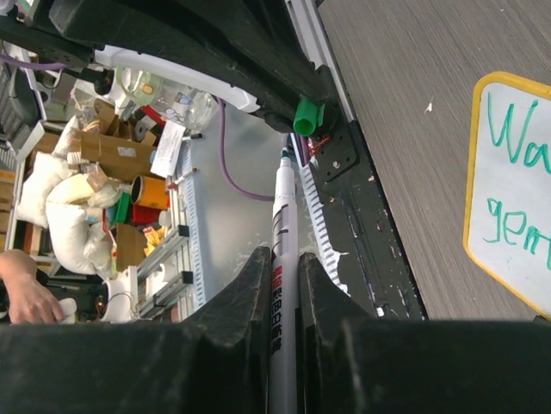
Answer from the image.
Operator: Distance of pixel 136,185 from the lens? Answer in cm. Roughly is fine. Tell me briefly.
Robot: Close to 294 centimeters.
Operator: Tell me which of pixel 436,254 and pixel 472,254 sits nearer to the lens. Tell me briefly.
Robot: Going with pixel 472,254.
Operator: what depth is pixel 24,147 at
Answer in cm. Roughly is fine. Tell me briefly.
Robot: I'd say 82 centimeters.
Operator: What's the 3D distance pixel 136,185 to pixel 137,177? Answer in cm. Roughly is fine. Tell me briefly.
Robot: Just about 7 centimeters.
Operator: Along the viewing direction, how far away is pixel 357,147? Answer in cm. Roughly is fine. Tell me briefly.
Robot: I'd say 54 centimeters.
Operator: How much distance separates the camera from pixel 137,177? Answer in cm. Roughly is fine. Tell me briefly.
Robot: That's 295 centimeters.
